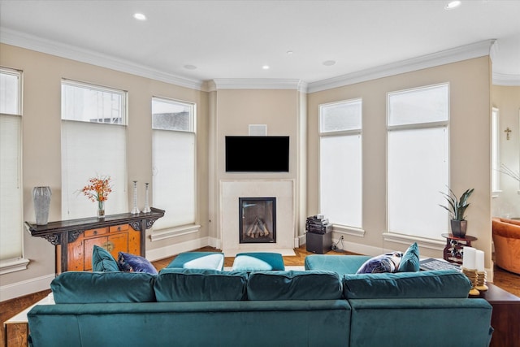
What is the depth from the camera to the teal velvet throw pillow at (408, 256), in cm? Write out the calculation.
Opposite edges: (415, 242), (415, 271)
Physical size across the view ≈ 21.3 cm
Size in pixels = 271 - 242 = 29 px
Focal length ≈ 290 px
Depth = focal length · physical size / size in pixels = 290 · 21.3 / 29 = 213.0 cm
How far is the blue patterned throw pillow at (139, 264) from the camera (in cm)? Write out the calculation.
Opposite edges: (117, 263), (156, 268)
Physical size across the view ≈ 29.8 cm
Size in pixels = √((156 - 117)² + (268 - 263)²) = 39 px
Depth = focal length · physical size / size in pixels = 290 · 29.8 / 39 = 221.6 cm
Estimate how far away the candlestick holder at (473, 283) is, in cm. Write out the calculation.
Opposite edges: (469, 268), (473, 296)
Physical size across the view ≈ 19.4 cm
Size in pixels = √((473 - 469)² + (296 - 268)²) = 28 px
Depth = focal length · physical size / size in pixels = 290 · 19.4 / 28 = 200.9 cm
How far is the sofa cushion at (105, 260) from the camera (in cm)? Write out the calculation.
Opposite edges: (91, 269), (119, 269)
Physical size across the view ≈ 19.8 cm
Size in pixels = 119 - 91 = 28 px
Depth = focal length · physical size / size in pixels = 290 · 19.8 / 28 = 205.1 cm
